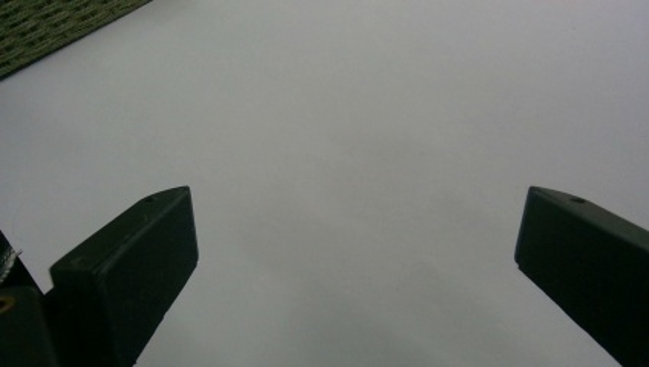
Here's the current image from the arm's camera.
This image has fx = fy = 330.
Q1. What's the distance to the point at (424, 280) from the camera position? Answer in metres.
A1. 0.178m

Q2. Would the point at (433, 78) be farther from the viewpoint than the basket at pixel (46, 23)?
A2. No

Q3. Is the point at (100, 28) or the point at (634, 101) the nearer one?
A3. The point at (634, 101)

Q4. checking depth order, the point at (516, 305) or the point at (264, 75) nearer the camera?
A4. The point at (516, 305)

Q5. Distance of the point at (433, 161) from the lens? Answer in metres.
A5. 0.221m

